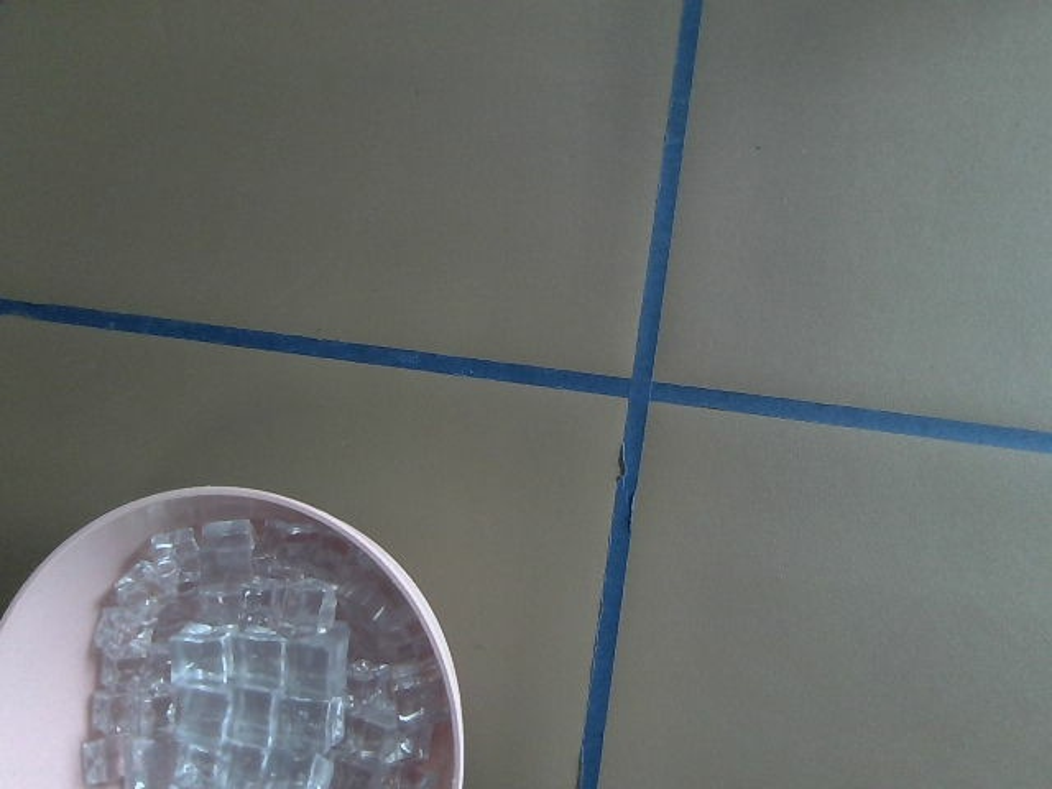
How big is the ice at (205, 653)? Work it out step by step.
Real span ~ 2.7 cm
Opposite edges: (171, 653), (230, 653)
Span in the image = 230 - 171 = 59 px
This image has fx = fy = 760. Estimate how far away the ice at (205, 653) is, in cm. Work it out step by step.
Depth = focal length * real span / span in the image = 760 * 2.7 / 59 = 34.8 cm
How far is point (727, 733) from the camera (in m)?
0.369
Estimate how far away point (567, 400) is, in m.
0.391
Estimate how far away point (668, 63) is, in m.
0.402
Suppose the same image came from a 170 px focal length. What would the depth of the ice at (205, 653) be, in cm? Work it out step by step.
Depth = focal length * real span / span in the image = 170 * 2.7 / 59 = 7.8 cm
